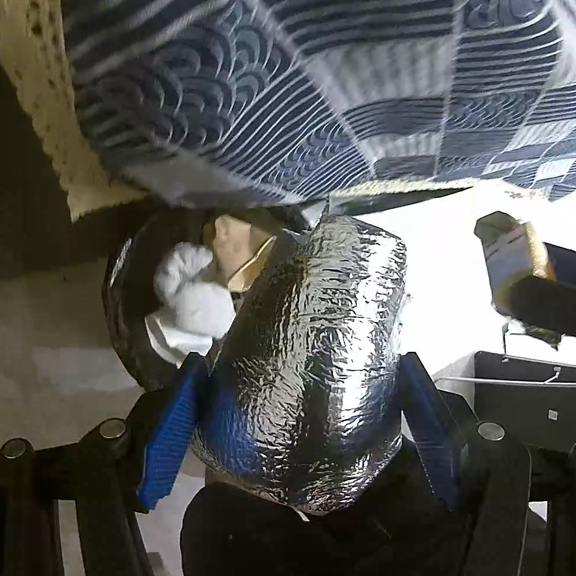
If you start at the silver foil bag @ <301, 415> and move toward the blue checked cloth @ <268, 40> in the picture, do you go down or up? Up
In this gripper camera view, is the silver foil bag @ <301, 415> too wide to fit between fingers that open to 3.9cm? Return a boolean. True
